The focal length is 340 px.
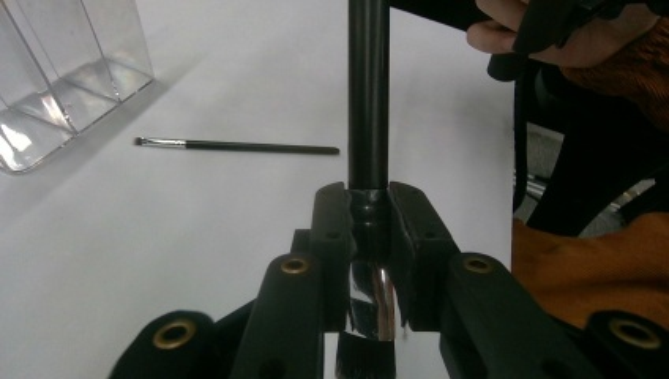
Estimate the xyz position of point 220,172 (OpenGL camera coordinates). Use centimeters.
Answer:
(-8.1, 1.2, -24.1)

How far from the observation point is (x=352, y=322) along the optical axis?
0.088 meters

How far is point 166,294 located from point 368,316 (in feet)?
0.460

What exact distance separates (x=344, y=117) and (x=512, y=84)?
22.7 centimetres

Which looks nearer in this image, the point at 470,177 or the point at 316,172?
the point at 316,172

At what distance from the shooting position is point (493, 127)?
1.104 feet

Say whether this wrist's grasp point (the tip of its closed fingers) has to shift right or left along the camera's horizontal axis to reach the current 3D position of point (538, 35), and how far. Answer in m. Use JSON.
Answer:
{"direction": "right", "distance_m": 0.064}

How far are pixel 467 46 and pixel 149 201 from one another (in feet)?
1.338

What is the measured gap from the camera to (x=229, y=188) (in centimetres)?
23.4

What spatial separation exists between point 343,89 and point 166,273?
0.224 metres

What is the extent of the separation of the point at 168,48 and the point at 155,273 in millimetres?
229

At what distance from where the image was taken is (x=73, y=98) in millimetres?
223

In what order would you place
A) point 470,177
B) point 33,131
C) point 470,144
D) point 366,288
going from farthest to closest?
1. point 470,144
2. point 470,177
3. point 33,131
4. point 366,288

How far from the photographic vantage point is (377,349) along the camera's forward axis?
0.088m

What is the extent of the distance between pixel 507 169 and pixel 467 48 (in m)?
0.211

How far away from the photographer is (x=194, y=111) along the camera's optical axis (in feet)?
0.900

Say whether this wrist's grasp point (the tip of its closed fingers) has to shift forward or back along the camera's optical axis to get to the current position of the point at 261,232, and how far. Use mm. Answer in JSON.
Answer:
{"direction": "forward", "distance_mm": 104}

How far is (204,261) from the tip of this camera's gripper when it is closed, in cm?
12.6

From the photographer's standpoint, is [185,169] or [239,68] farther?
[239,68]

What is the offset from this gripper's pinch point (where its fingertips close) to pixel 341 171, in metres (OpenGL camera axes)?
(-0.005, 0.022, -0.150)

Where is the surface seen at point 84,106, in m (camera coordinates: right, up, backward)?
(-0.172, 0.057, -0.233)

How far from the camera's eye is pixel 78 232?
0.642 ft

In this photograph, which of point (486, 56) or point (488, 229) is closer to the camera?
point (488, 229)

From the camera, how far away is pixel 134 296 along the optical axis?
0.180 m

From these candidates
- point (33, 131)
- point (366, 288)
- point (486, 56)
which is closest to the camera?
point (366, 288)

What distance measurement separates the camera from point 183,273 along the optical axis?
0.630 feet

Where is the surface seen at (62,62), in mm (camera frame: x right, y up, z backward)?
(-165, 77, -206)
